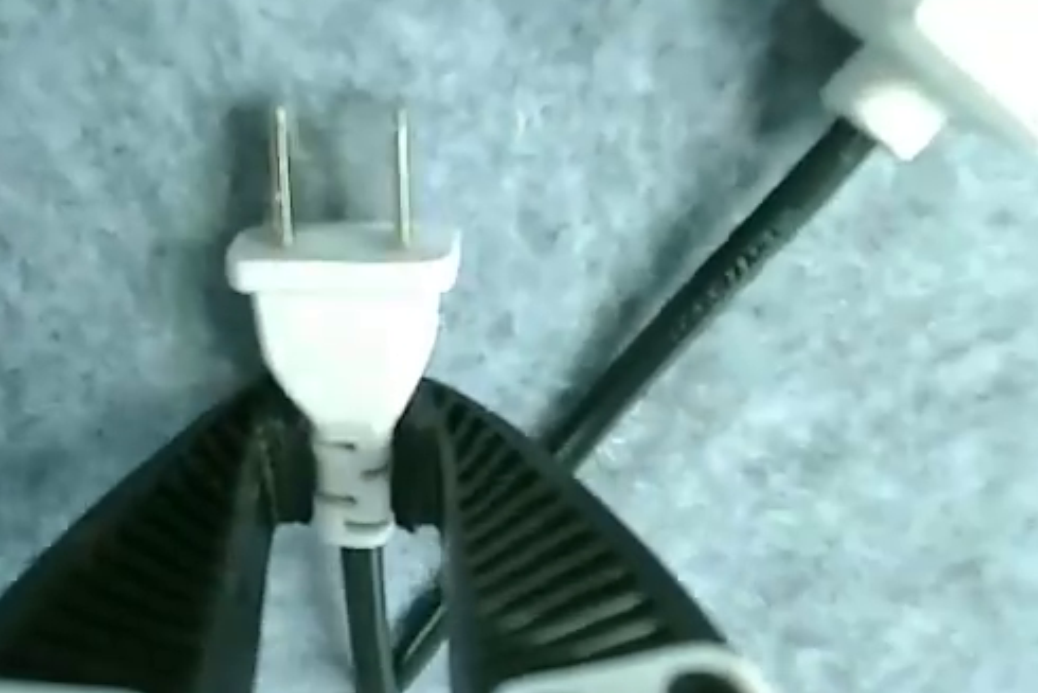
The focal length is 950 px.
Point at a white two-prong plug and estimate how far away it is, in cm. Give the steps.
Location: (344, 293)
Opposite edges: (253, 299), (432, 344)
Apparent size = √((432 - 253)² + (344 - 299)²) = 185 px
Actual size ≈ 1.9 cm
Depth = focal length · actual size / apparent size = 950 · 1.9 / 185 = 9.8 cm
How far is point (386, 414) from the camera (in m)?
0.102
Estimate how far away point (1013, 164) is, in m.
0.099
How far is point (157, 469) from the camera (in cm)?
9.8
